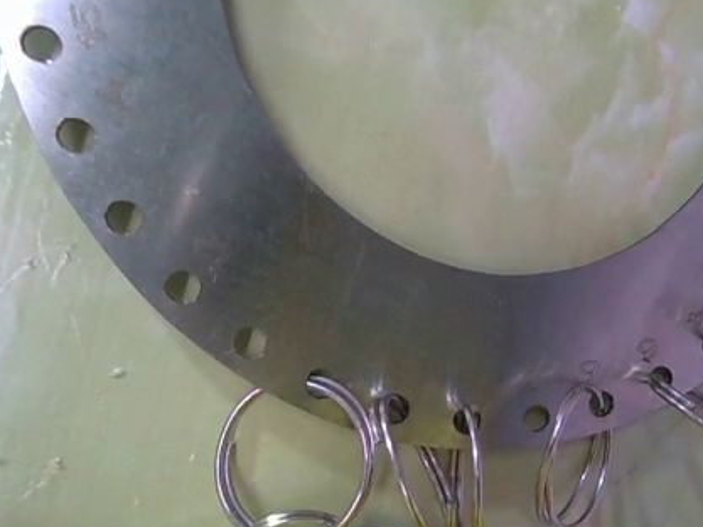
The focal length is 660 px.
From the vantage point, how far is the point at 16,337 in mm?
90

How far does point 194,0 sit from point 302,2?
1.4 cm

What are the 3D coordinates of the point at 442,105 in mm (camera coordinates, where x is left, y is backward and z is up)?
(-14, -99, 24)

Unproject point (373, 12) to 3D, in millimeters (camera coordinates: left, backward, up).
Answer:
(-3, -97, 36)

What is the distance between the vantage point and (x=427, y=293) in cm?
9.7

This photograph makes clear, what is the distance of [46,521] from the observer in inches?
3.59

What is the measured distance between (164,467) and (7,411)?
0.84 inches

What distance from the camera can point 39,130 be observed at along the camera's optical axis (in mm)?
90

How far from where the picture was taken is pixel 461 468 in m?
0.10

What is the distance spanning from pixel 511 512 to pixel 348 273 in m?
0.05

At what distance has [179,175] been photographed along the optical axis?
93mm

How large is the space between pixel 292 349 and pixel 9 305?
0.121ft

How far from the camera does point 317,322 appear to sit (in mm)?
95

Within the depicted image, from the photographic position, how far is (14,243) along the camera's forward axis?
90mm
